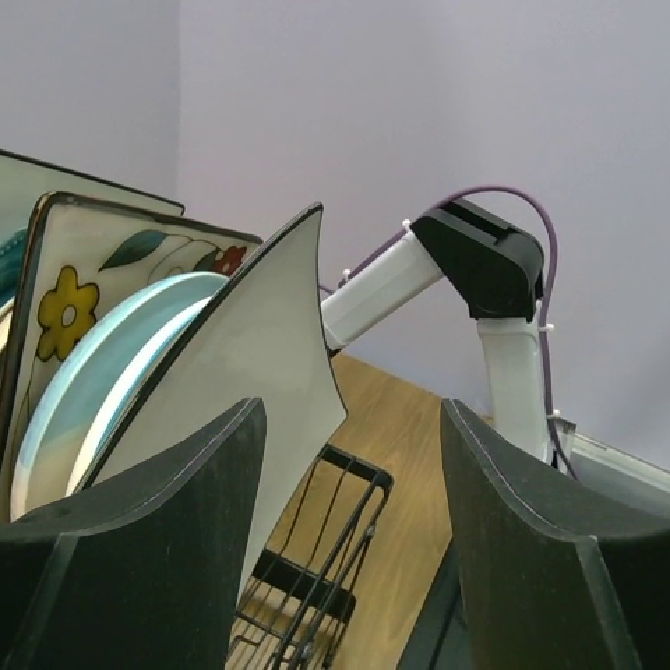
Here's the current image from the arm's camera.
Query: Determine whether the pale blue round plate at (70,404) is down or up from the flower-print square plate at (95,251) in the image.
Result: Down
Query: Which lateral side of the fingertips, as seen in the photo, is the flower-print square plate at (95,251) on?
Result: Left
Query: In image coordinates, is the end effector's position right of the pale blue round plate at (70,404)? Write 1 for yes and 0 for no.
Result: 1
Query: If the gripper were moved 2 cm forward, would its fingertips pass beyond the pale blue round plate at (70,404)? Write 1 for yes and 0 for no.
Result: 0
